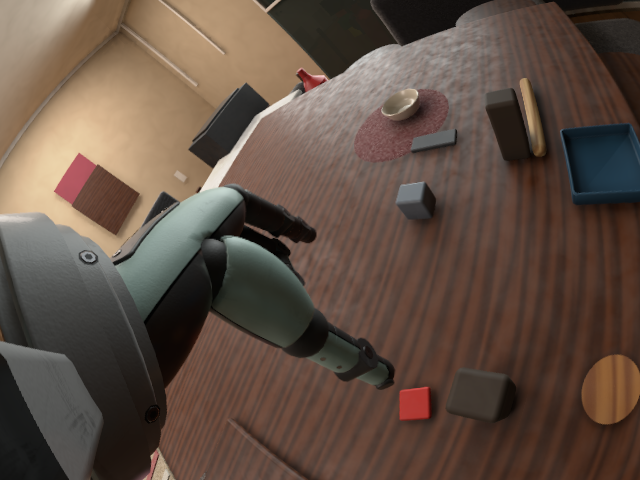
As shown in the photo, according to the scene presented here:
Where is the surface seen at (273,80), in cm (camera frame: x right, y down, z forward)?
(-64.5, -221.2, 355.7)

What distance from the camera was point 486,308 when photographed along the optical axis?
38.1 cm

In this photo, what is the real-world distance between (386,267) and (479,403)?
0.355 metres

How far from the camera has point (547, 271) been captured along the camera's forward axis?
33.7cm

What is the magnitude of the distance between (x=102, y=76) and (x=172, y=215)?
16.638 feet

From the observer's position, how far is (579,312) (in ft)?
0.903

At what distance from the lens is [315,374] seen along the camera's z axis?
0.526 meters

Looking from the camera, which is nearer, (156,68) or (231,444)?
(231,444)

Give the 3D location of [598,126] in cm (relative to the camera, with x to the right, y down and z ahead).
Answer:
(50.7, -20.7, 32.1)

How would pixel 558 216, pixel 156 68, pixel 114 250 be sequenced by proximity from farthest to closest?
pixel 156 68
pixel 114 250
pixel 558 216

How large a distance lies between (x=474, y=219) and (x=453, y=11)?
2.020 meters

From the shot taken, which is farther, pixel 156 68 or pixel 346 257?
pixel 156 68

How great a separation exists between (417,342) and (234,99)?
218.9 cm

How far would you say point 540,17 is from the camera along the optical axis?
22.33 inches

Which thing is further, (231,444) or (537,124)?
(231,444)

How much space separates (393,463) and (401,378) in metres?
0.142

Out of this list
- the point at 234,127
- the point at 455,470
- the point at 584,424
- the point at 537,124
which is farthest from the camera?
the point at 234,127

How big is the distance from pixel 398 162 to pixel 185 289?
27.46 inches

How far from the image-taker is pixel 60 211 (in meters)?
2.787

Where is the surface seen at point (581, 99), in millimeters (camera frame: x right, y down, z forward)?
(566, -304, 388)

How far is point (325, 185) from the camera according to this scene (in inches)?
33.56

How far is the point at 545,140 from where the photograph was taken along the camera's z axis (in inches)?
16.78

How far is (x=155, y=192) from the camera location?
3.813m
